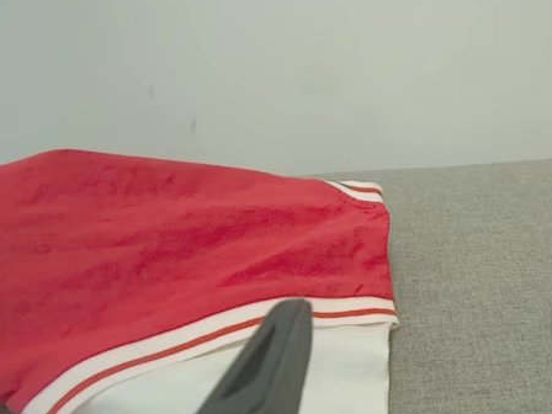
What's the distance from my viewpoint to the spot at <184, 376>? 24.1 centimeters.
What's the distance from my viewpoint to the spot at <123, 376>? 24.5 centimeters.
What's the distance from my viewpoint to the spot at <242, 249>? 29.5 centimeters.
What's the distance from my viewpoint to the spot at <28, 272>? 27.6 centimeters.
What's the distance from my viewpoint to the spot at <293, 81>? 65.9 centimeters.
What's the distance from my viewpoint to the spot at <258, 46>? 65.2 centimeters.
